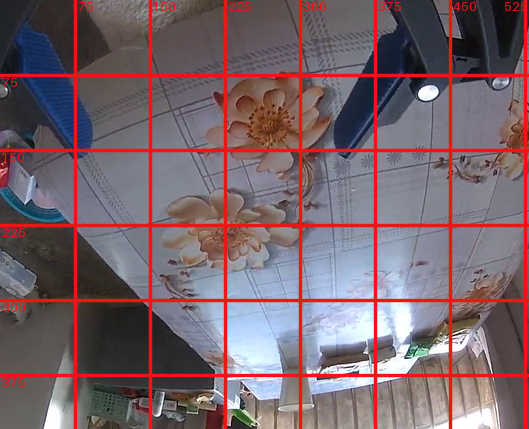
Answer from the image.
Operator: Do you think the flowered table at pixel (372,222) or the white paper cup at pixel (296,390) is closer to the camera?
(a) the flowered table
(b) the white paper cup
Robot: a
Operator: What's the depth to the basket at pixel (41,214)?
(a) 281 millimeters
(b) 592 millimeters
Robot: b
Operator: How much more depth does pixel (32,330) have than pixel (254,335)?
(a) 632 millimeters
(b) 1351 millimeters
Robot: a
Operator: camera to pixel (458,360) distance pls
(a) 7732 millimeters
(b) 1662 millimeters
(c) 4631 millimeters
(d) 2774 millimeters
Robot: b
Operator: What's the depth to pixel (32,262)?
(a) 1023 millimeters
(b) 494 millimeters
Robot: a
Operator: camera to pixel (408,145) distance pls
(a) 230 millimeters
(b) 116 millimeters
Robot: a
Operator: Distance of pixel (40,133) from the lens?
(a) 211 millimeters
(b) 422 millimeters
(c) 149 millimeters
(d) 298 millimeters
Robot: a
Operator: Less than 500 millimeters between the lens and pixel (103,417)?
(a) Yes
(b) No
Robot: b
